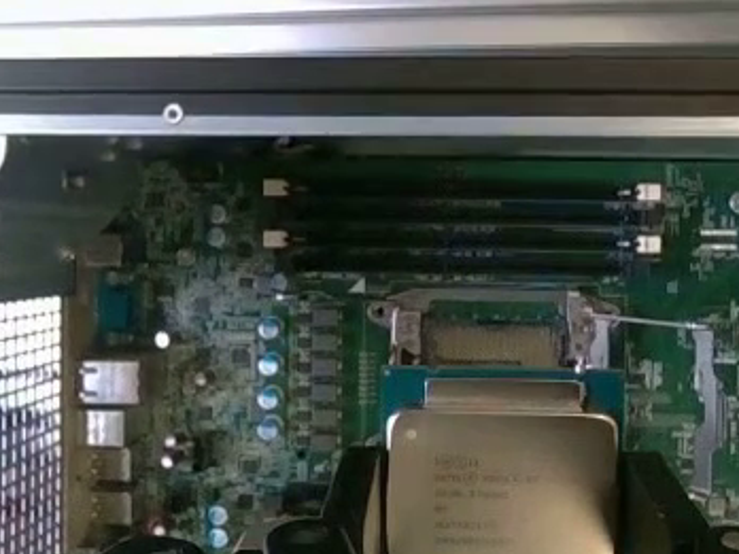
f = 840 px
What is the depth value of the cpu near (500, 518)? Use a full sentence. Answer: The depth of the cpu near (500, 518) is 0.135 m.
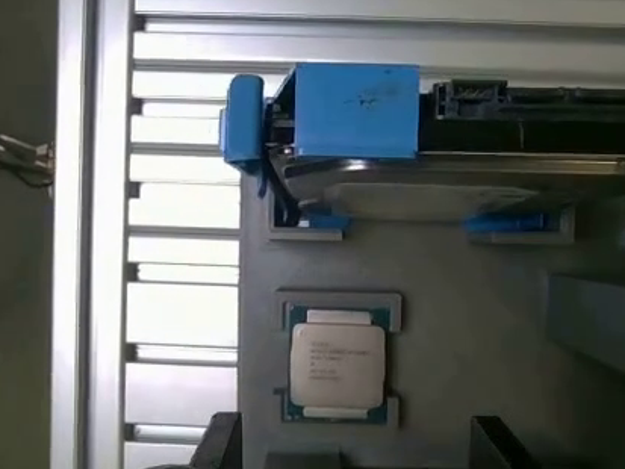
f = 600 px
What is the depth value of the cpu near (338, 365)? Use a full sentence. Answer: The depth of the cpu near (338, 365) is 0.265 m.
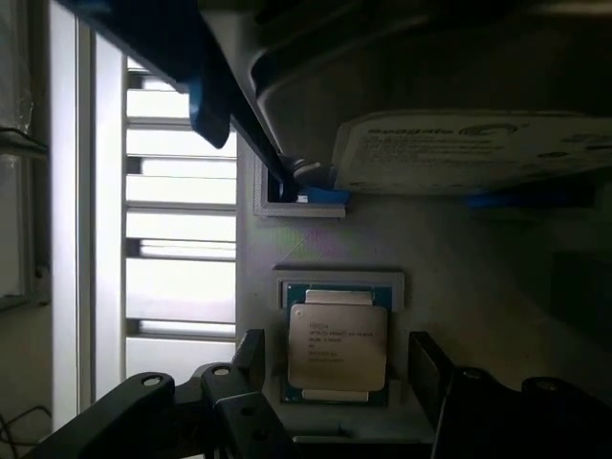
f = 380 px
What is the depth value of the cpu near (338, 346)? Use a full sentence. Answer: The depth of the cpu near (338, 346) is 0.161 m.
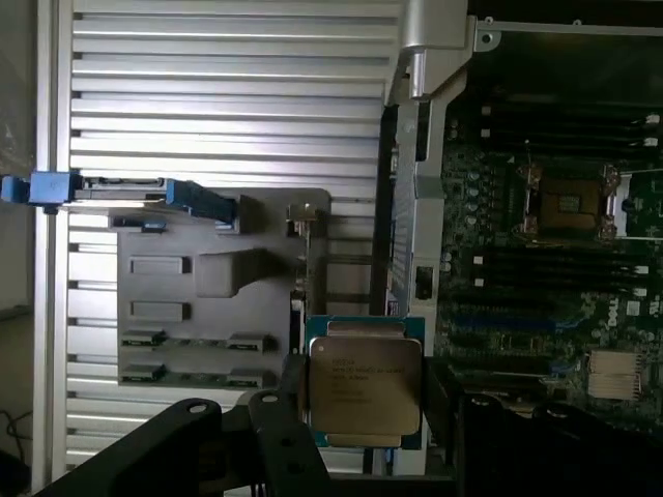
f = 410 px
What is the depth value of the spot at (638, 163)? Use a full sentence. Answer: The depth of the spot at (638, 163) is 0.377 m.
